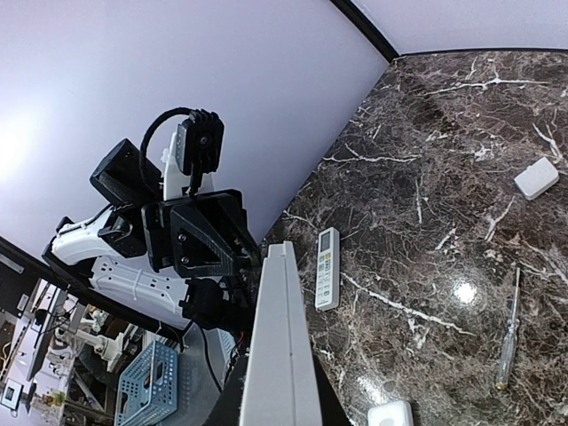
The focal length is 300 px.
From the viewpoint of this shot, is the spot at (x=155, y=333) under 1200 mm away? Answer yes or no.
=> Yes.
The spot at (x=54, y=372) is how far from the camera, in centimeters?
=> 259.5 cm.
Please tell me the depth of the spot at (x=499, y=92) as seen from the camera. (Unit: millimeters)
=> 381 mm.
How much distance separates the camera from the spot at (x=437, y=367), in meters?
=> 0.281 m.
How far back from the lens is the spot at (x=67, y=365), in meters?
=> 2.598 m.
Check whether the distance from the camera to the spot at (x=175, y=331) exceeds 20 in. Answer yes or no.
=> Yes.
